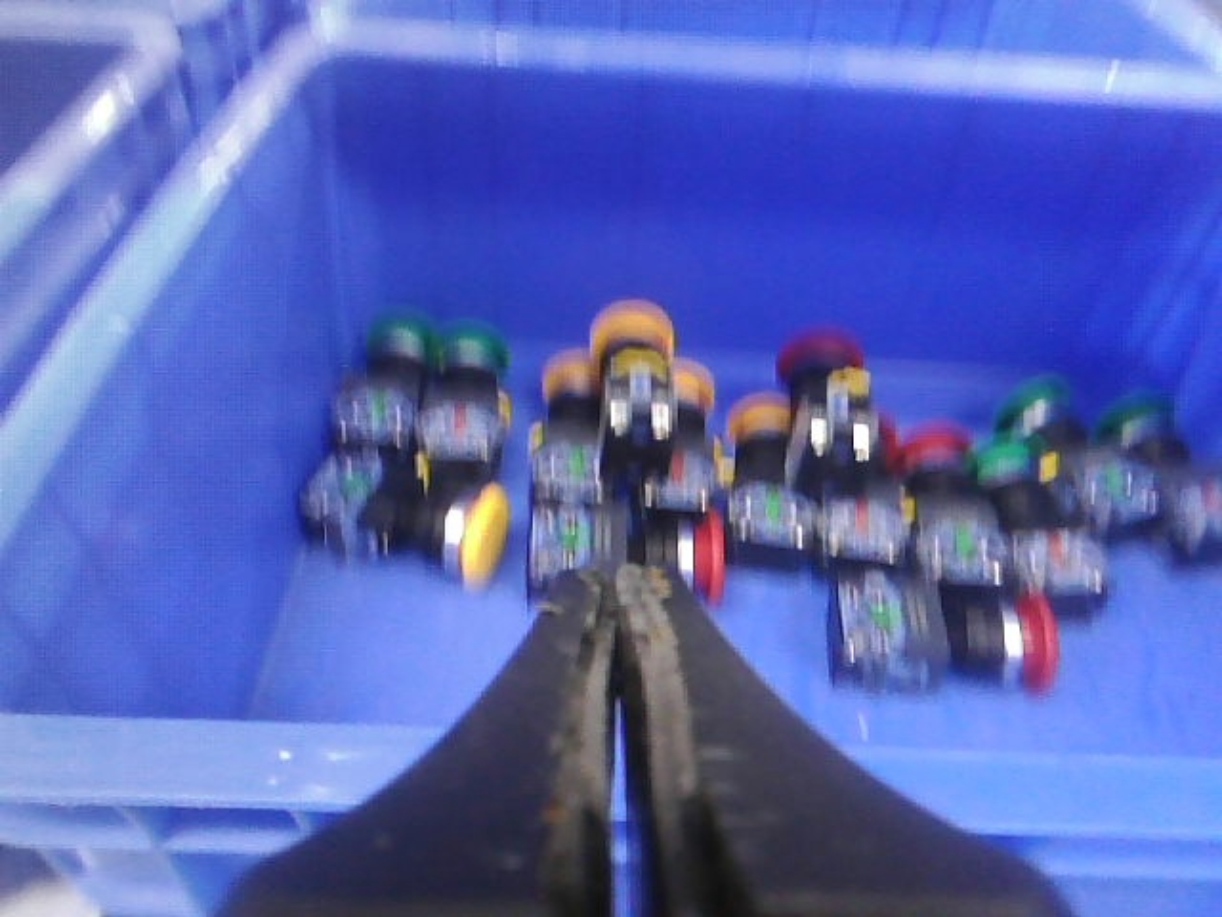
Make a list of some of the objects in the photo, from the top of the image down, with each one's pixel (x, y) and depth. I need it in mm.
blue plastic bin: [92, 115], 326 mm
blue plastic bin: [189, 688], 282 mm

